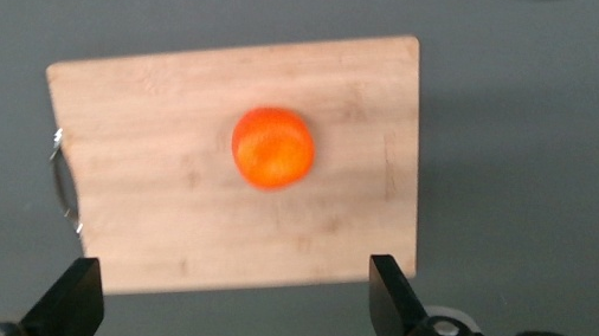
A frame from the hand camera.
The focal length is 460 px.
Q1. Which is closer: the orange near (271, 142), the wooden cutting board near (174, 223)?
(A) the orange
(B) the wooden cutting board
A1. A

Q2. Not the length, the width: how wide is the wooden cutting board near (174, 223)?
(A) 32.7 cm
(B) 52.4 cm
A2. A

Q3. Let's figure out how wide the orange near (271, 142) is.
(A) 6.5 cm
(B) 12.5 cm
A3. A

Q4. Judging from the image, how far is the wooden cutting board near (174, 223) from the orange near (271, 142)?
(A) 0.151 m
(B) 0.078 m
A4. A

